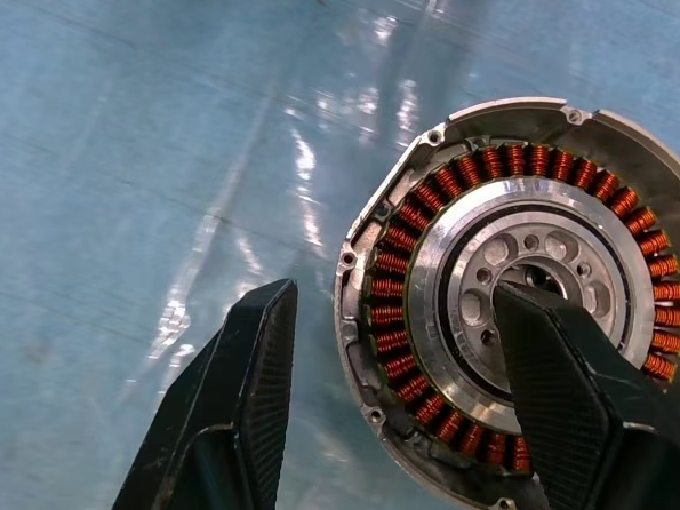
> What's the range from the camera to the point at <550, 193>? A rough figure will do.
about 11 cm
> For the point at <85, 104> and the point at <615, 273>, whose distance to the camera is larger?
the point at <85, 104>
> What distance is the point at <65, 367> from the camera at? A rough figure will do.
about 13 cm
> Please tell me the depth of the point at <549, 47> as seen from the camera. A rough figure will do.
about 14 cm
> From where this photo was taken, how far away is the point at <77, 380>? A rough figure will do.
about 13 cm
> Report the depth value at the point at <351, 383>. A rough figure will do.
about 10 cm
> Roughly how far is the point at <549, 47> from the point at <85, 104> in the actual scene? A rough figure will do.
about 14 cm
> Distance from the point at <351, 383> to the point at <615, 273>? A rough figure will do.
about 7 cm
